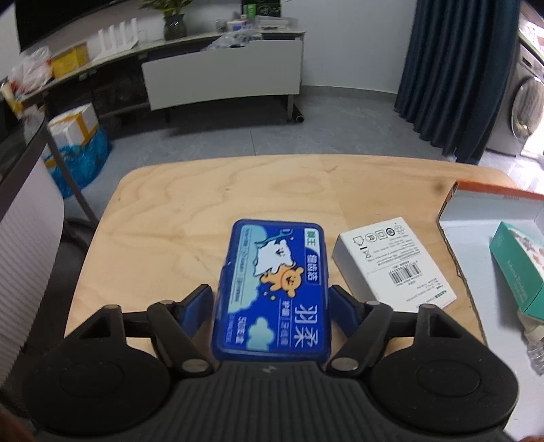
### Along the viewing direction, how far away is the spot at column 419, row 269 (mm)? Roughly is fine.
148

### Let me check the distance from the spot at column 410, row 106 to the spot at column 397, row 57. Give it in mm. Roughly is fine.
381

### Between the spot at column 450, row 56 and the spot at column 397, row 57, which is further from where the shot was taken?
spot at column 397, row 57

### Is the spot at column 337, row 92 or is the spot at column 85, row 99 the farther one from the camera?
spot at column 337, row 92

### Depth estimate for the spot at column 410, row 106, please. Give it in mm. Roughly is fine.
1174

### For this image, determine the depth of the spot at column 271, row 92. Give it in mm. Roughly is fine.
903

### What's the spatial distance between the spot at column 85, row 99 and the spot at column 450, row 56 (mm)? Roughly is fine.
1705

